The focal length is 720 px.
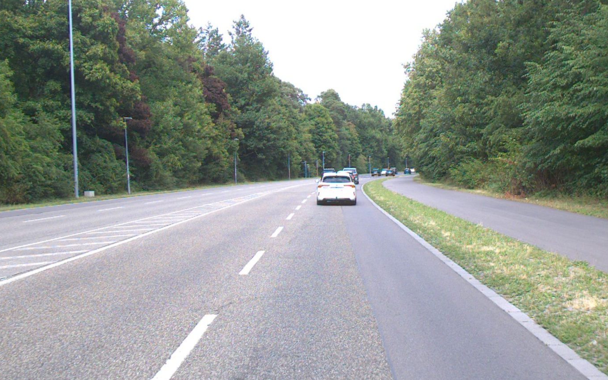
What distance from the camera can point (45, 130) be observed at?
4213 centimetres

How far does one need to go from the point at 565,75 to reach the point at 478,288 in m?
20.2

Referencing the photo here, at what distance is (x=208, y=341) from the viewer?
21.4ft

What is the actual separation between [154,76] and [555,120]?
60.1m

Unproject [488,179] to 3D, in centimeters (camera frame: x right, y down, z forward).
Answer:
(1076, -56, 4130)

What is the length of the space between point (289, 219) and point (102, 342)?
1581 cm

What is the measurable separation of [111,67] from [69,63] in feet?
14.7

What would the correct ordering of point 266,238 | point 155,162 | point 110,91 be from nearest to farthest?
point 266,238, point 110,91, point 155,162

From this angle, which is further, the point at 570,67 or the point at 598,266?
the point at 570,67

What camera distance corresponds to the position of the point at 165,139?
6421 centimetres

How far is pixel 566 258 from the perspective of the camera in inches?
454

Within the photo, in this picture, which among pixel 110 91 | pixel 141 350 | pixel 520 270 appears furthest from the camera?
pixel 110 91

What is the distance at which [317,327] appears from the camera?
6.99 meters

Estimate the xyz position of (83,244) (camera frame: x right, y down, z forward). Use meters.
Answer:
(-4.58, 1.08, 15.27)

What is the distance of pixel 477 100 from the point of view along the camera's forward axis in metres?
44.1

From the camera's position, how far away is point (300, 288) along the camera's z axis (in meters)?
9.35

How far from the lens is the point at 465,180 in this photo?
45525 millimetres

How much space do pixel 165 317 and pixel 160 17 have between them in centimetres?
6399

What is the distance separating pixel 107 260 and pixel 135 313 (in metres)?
4.95

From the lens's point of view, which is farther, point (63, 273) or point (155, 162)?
point (155, 162)

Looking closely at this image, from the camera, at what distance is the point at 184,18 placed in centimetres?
6711

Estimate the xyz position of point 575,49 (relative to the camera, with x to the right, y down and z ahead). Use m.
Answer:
(10.38, -5.13, 26.71)

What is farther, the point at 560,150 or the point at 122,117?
the point at 122,117
